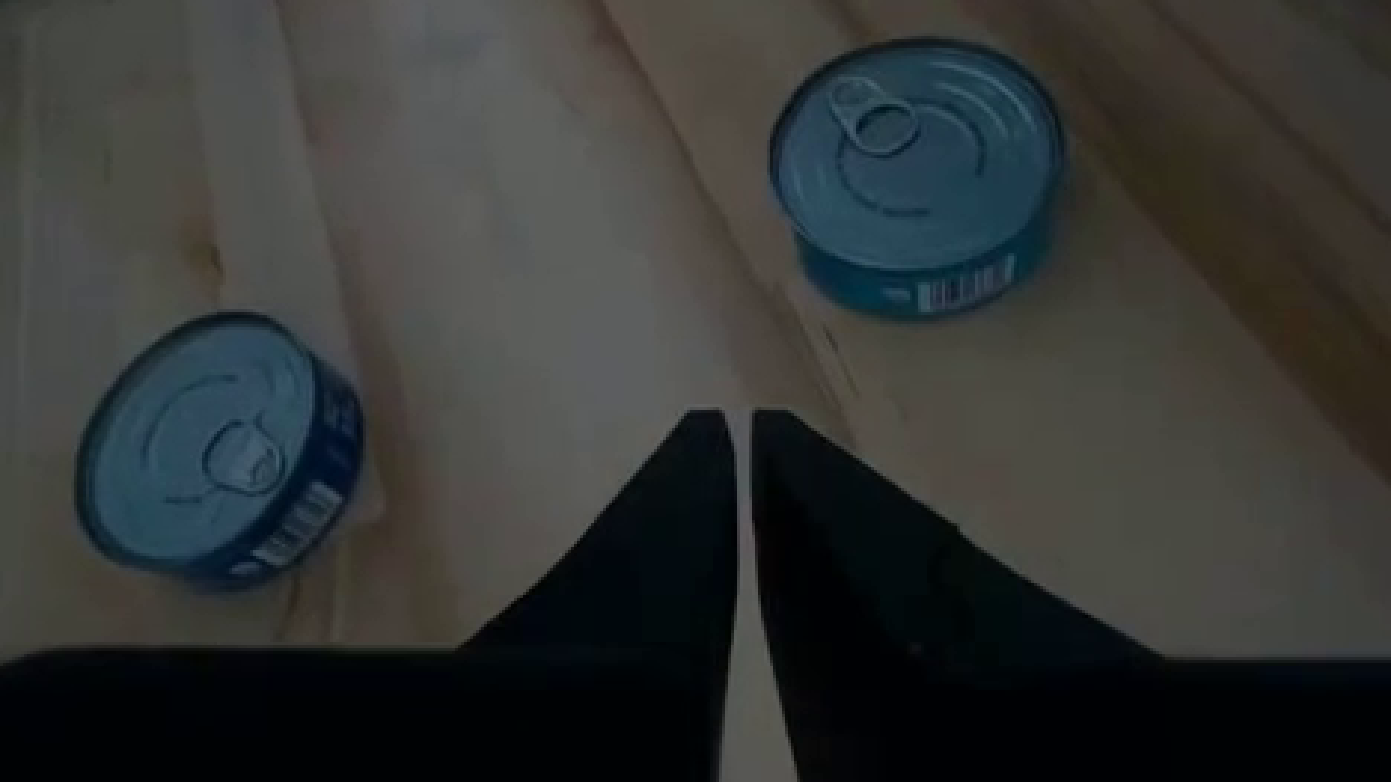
(1) need width of the teal tin at (916,170)
(in mm) Number only.
Solution: 83
(2) What's the distance to the teal tin at (916,170) from the camera position, in mm? Number only.
Solution: 285
(3) Give the depth of the blue tin at (230,447) relative to the camera. (in mm) Number only.
Solution: 298
